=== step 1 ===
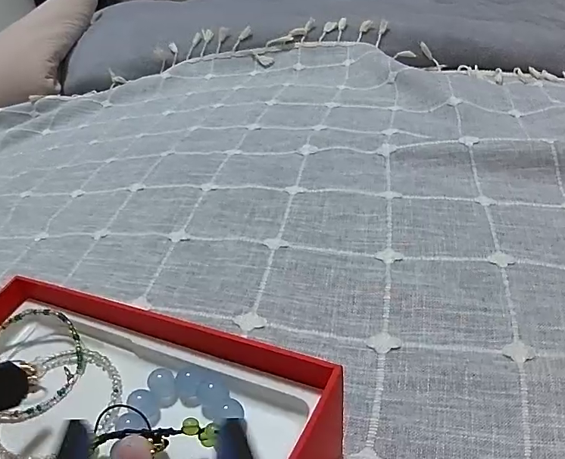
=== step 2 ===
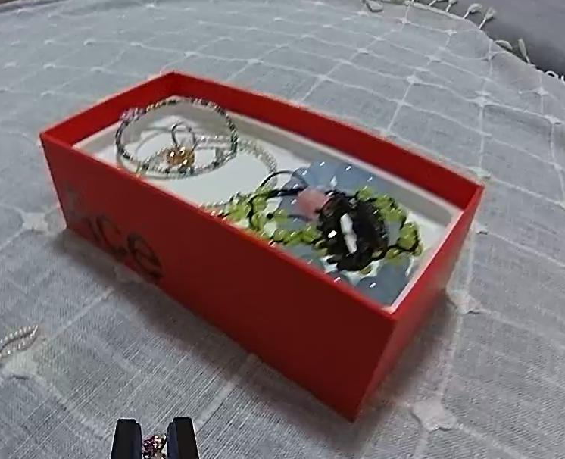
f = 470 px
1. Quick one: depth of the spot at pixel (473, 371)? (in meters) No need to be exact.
roughly 0.18 meters
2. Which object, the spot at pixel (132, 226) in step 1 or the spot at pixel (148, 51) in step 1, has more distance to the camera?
the spot at pixel (148, 51) in step 1
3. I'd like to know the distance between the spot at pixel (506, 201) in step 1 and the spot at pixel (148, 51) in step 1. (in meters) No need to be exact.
roughly 0.65 meters
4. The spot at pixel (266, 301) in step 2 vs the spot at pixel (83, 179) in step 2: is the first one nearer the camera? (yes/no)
yes
